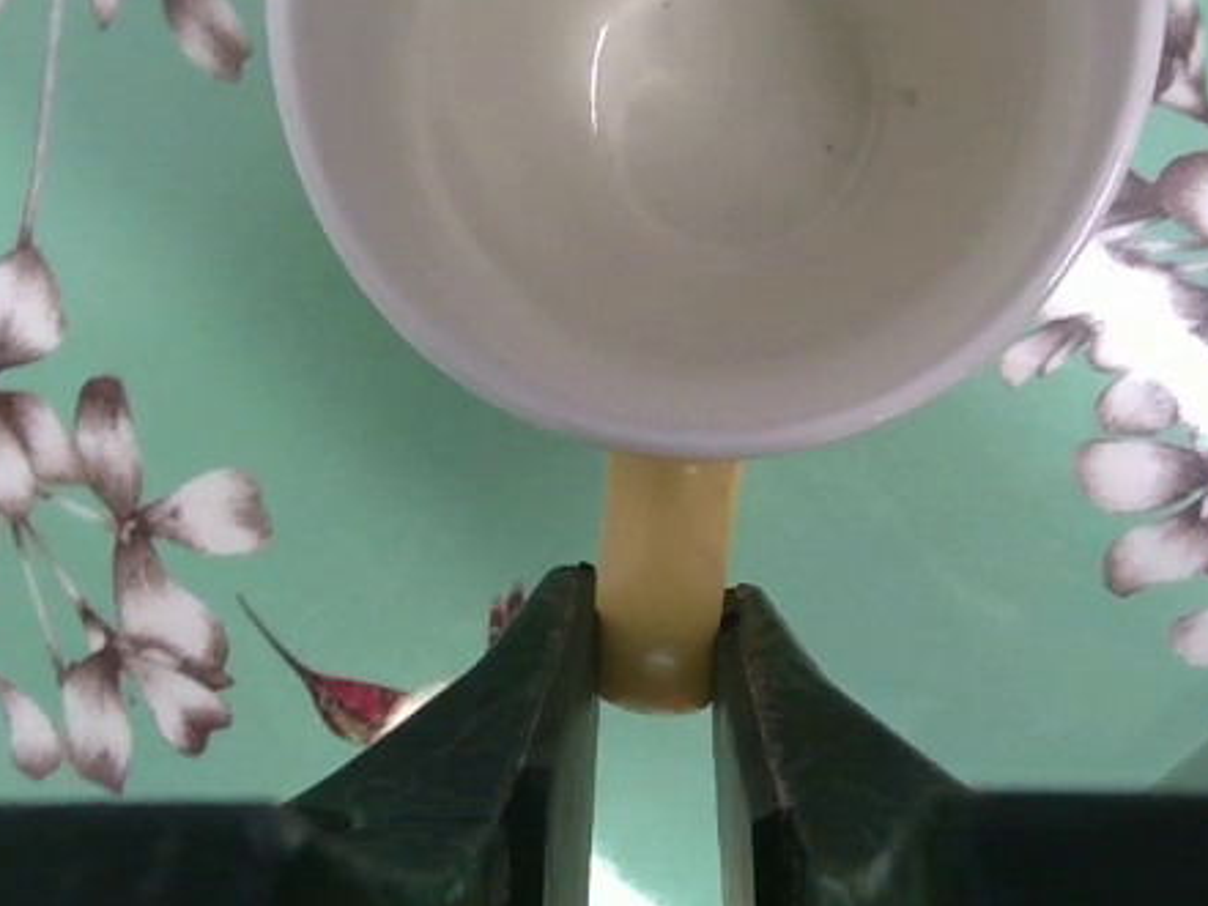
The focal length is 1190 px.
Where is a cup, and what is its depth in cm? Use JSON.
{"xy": [716, 42], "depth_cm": 13.2}
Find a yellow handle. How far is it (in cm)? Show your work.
Location: (667, 521)
Edge pixels: (598, 577), (720, 591)
Size in the image = sqrt((720 - 598)^2 + (591 - 577)^2) = 123 px
Real size: about 1.4 cm
Depth = focal length * real size / size in the image = 1190 * 1.4 / 123 = 13.5 cm
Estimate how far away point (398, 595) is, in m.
0.229
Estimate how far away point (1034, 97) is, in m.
0.113
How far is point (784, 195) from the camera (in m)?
0.134
